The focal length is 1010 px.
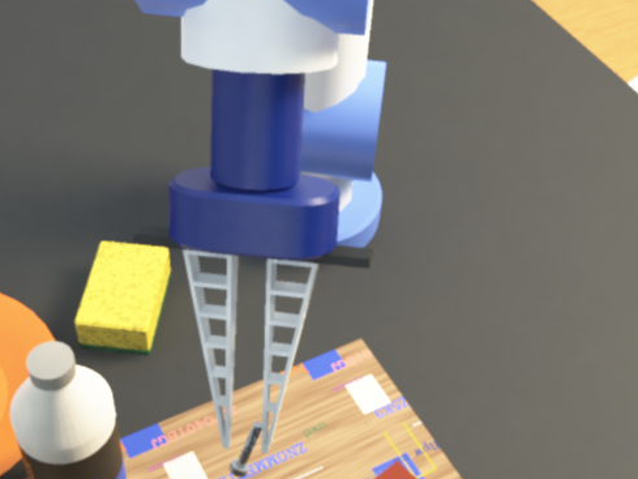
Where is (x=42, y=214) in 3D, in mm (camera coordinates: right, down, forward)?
(-265, -24, 965)

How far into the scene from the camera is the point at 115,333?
0.84m

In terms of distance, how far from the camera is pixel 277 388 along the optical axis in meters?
0.84

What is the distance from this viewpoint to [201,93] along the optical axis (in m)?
1.10

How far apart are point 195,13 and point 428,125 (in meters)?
0.62

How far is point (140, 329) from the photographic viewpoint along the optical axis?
833 mm

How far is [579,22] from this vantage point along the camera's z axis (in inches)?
91.24

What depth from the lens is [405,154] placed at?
105.0 centimetres

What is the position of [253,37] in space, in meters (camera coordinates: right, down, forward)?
(-0.031, -0.095, 0.481)

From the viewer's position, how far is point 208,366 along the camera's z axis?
0.58 metres

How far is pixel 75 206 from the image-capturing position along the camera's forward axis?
0.97 m
